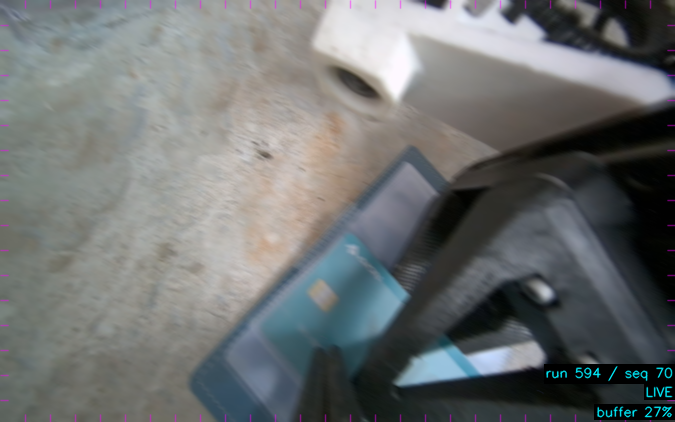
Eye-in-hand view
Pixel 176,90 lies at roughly 12 centimetres from the camera.
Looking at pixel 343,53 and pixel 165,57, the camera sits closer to pixel 343,53.
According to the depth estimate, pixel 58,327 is 9 centimetres from the camera.
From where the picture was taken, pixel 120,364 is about 9 centimetres away.
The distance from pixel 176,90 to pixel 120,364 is 11 centimetres.
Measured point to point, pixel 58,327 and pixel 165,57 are 12 centimetres apart.
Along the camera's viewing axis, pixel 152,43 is 12 centimetres out.
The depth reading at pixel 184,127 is 11 centimetres.
